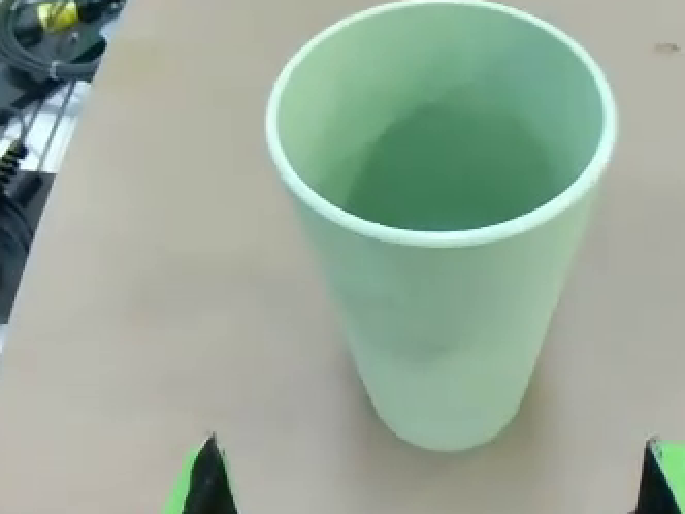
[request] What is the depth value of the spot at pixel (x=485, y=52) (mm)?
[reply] Estimated at 204 mm.
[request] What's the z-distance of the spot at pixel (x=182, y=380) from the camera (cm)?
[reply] Estimated at 32.3 cm.
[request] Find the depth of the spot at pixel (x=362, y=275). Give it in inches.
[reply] The depth is 7.0 in.
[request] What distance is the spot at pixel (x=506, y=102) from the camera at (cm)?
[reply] That's 21.4 cm.
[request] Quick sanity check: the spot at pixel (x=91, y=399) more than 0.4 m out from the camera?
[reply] Nope.
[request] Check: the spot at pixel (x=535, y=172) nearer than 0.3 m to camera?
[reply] Yep.
